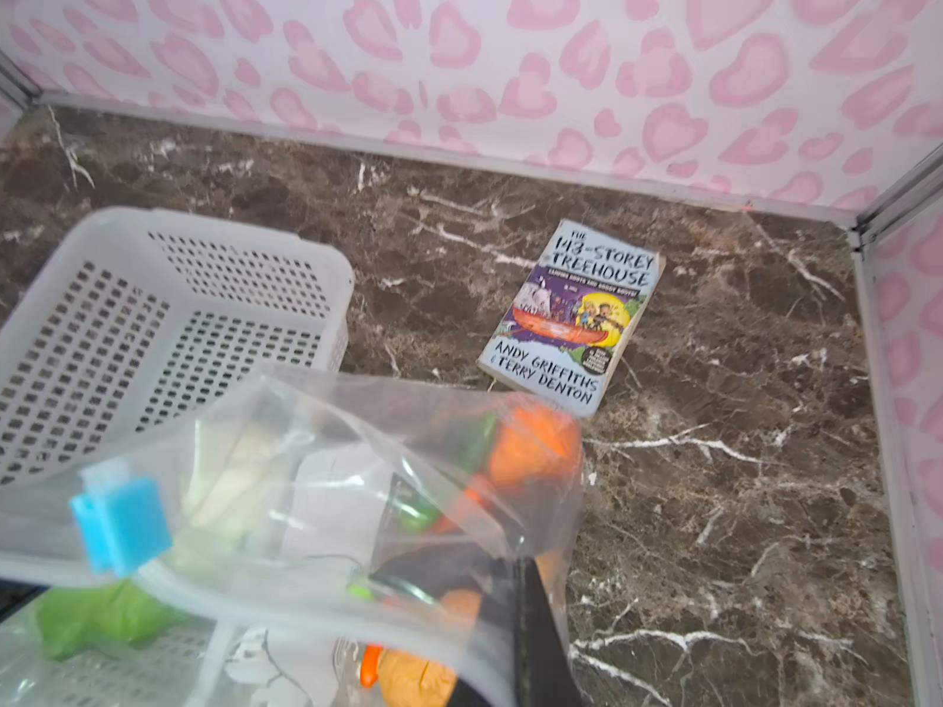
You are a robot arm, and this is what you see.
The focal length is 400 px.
Along whichever side is longest, how long is the paperback book at (574, 319)? -> 0.19 metres
For this image, determine the depth of the white perforated basket at (151, 293). -> 0.41 metres
How much is the distance from the white perforated basket at (151, 293) to the paperback book at (574, 319)? -> 0.45 metres
is the paperback book at (574, 319) thinner than 0.2 metres across
Yes or no? -> yes
